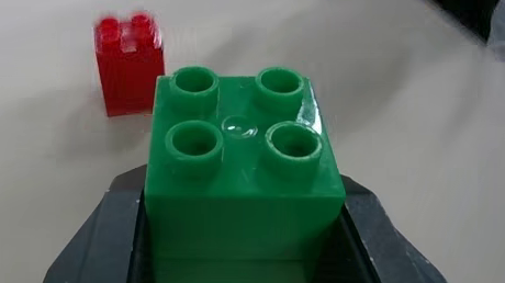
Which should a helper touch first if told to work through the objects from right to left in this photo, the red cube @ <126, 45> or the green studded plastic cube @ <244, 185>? the green studded plastic cube
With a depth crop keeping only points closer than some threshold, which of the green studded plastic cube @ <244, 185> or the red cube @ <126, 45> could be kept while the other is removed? the green studded plastic cube
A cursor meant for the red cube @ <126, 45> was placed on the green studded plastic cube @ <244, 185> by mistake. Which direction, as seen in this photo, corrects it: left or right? left
